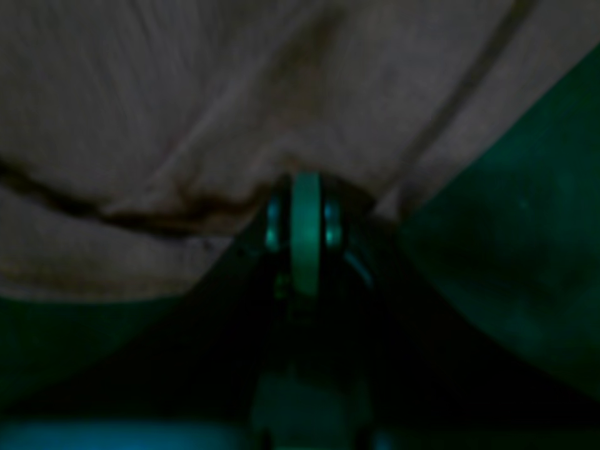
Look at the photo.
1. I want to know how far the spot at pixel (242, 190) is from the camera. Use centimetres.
11.9 cm or so.
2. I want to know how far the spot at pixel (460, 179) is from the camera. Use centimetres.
10.3 cm or so.
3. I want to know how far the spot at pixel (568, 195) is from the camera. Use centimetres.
9.7 cm or so.
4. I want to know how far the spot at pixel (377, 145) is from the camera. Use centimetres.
10.6 cm or so.
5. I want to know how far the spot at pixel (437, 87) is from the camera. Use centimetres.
9.6 cm or so.
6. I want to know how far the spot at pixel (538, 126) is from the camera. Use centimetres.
9.4 cm or so.
